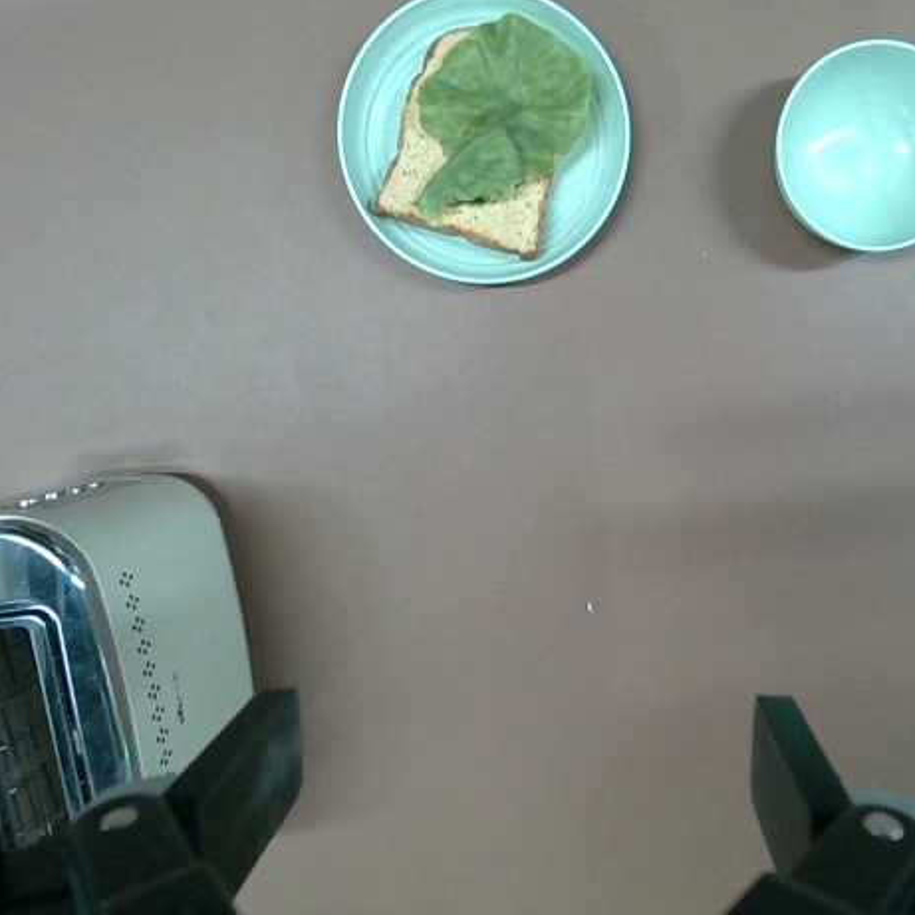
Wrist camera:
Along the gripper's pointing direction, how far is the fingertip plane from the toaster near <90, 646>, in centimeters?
22.7
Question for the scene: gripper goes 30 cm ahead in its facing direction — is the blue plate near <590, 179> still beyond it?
yep
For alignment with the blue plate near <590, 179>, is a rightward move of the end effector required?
yep
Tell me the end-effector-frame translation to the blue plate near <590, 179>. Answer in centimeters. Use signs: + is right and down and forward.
2.0, -21.6, 39.3
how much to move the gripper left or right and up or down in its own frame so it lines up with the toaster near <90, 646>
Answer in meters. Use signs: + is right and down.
-0.242, 0.061
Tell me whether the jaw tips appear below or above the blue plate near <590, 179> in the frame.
below
